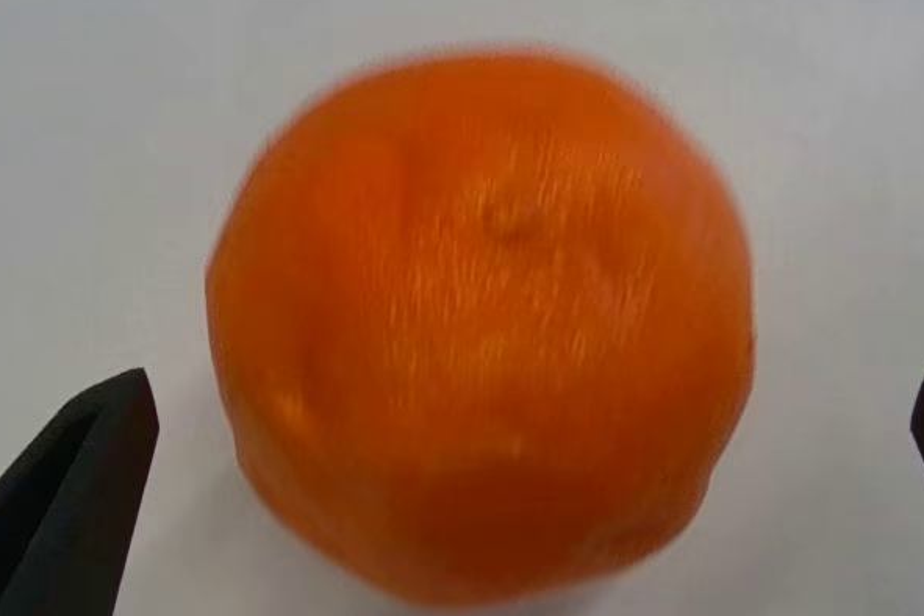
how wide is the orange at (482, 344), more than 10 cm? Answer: no
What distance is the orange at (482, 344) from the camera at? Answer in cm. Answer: about 10.8 cm
